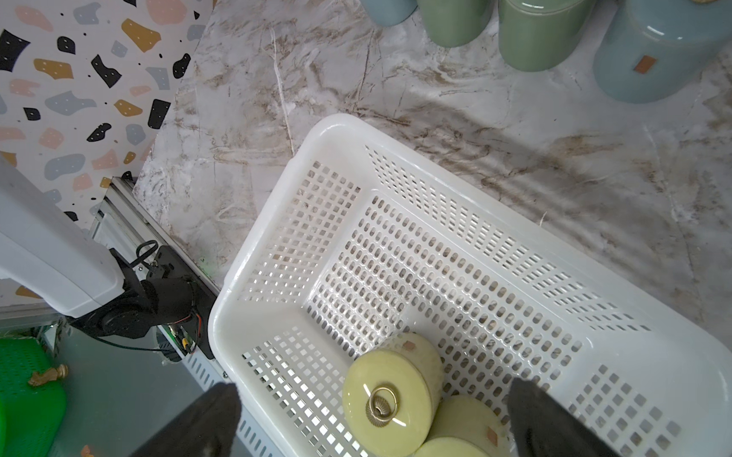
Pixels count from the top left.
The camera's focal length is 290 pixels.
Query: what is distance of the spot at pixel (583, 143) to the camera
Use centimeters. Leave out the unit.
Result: 27.7
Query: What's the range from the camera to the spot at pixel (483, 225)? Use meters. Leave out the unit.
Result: 0.231
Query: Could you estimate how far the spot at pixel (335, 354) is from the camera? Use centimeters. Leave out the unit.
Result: 34.4
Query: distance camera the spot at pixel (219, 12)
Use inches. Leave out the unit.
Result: 20.2
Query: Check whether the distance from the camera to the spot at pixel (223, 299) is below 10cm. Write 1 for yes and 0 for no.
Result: 0
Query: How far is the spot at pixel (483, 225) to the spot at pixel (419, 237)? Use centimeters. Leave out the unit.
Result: 10.1
